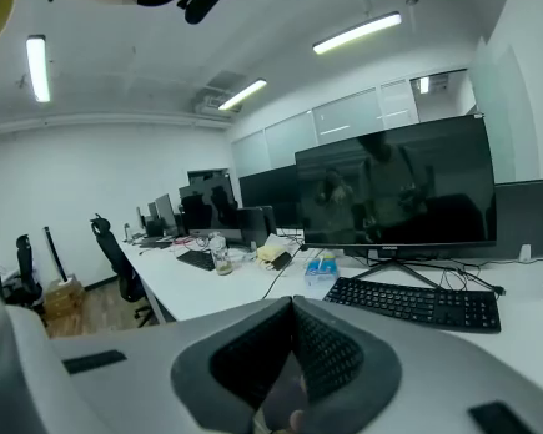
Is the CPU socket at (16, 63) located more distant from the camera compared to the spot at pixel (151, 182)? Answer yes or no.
No CPU socket in view, so I can't say.
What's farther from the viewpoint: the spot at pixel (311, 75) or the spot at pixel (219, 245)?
My answer is the spot at pixel (311, 75).
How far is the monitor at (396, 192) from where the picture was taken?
Looks like 1.5 ft.
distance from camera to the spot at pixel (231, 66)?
That's 10.1 ft.
